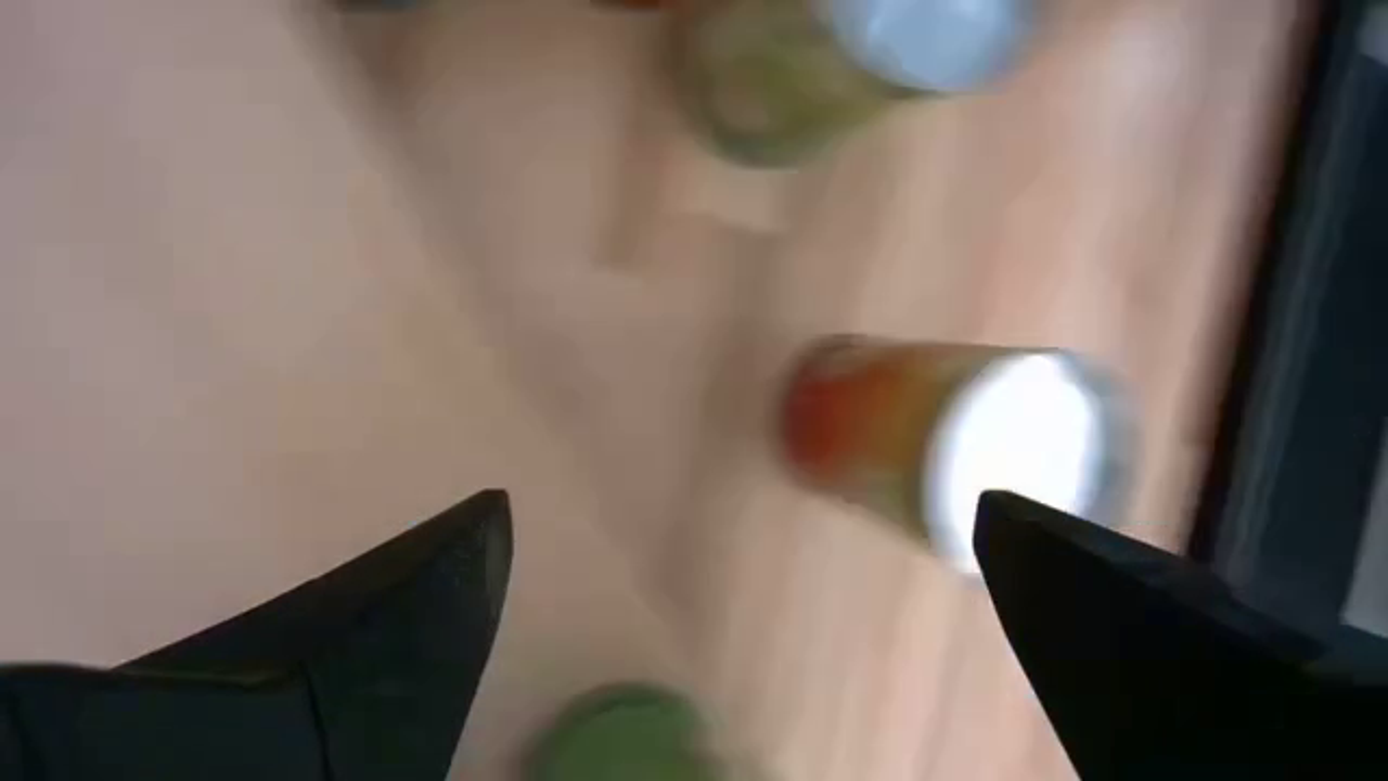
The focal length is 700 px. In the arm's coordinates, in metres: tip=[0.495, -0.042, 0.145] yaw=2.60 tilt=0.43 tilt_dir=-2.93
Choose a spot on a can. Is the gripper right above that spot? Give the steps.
Can: at (922, 421)
Spot straight below the gripper: (589, 420)
Offset right in the picture ~ 0.077 m
Offset up in the picture ~ 0.006 m
Picture right, in the arm's axes = (cos(yaw), sin(yaw)) = (cos(2.60), sin(2.60)) = (-0.857, 0.516)
Picture up, in the arm's axes = (-sin(yaw), cos(yaw)) = (-0.516, -0.857)
Move = offset right * picture right + offset up * picture up = 0.077 * (-0.857, 0.516) + 0.006 * (-0.516, -0.857) = (-0.069, 0.035) m
New position = tip + move = (0.495, -0.042) + (-0.069, 0.035) = (0.426, -0.007) m
Distance to move = sqrt((-0.069)**2 + 0.035**2) = 0.077 m
Lined up (within 0.02 m)? 0.077 >= 0.02, so no
